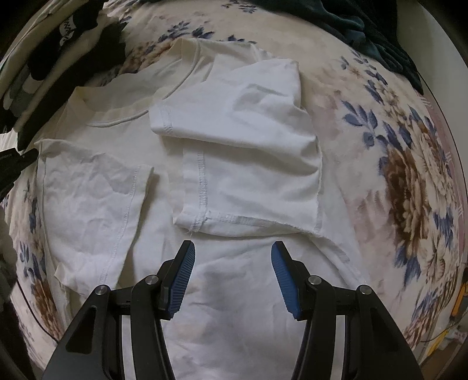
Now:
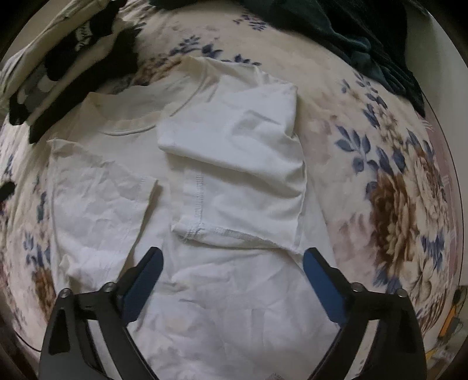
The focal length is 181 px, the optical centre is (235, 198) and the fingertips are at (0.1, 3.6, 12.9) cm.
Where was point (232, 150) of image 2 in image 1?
[235, 127]
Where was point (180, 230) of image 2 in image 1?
[184, 222]
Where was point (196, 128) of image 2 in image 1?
[193, 108]
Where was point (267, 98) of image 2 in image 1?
[268, 73]
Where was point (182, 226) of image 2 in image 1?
[186, 217]
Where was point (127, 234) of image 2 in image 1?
[123, 233]
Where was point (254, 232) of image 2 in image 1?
[270, 216]
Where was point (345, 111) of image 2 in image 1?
[348, 86]
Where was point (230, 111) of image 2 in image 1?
[229, 87]
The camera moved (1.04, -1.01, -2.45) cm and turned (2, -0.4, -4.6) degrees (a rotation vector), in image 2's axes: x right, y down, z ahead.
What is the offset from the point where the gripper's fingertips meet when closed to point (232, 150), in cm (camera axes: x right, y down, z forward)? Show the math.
Match in image 1: (235, 127)
Lens distortion: too large to triangulate
Depth: about 18.1 cm
Right of the camera = (x - centre x) * depth / focal length = (232 - 235) * 18.1 / 181 = -0.3 cm
Down from the camera = (y - centre y) * depth / focal length = (150 - 198) * 18.1 / 181 = -4.8 cm
From the fingertips = (right, down, depth) - fingertips = (-0.3, -4.8, 18.1) - (0.1, 3.6, 12.9) = (-0.4, -8.4, 5.2) cm
Would closing now pinch that exact spot? no
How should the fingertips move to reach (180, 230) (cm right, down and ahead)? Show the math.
Match in image 1: (184, 222)
Lens distortion: small
With the camera's turn undone = (184, 222) rotated by (-2, 0.4, 4.6) degrees = (183, 224)
Parallax in y = 224 - 230 = -6 px, too small to triangulate
Depth: about 17.9 cm
Right of the camera: about -5.7 cm
Down from the camera: about 3.3 cm
From the fingertips = (right, down, depth) - fingertips = (-5.7, 3.3, 17.9) - (0.1, 3.6, 12.9) = (-5.8, -0.3, 5.0) cm
Would closing now pinch that exact spot? no
